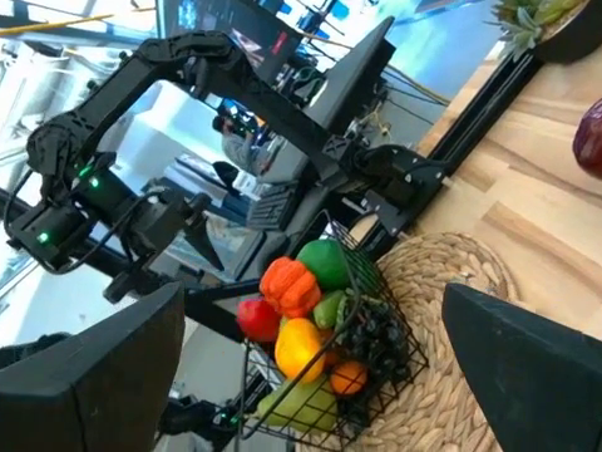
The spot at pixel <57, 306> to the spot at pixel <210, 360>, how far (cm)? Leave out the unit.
216.2
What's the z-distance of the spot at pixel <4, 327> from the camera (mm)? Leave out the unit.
4502
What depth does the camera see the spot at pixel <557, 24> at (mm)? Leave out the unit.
498
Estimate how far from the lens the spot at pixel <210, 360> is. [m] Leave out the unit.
3.903
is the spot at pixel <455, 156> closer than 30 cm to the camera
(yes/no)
No.
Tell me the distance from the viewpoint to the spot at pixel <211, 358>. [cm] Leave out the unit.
389.3
